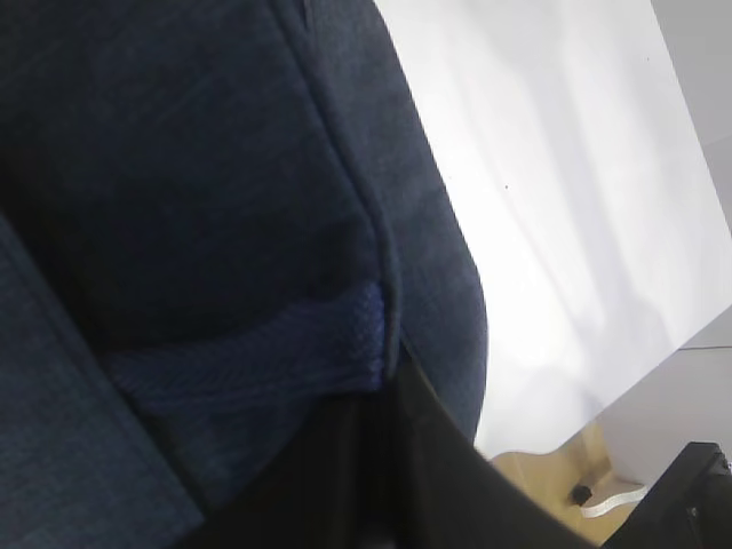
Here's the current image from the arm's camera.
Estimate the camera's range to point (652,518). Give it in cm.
39.8
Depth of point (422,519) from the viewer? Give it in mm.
66
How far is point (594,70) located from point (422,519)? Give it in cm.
56.5
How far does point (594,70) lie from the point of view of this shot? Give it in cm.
54.6
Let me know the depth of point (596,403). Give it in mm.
456
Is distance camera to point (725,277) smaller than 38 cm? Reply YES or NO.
NO
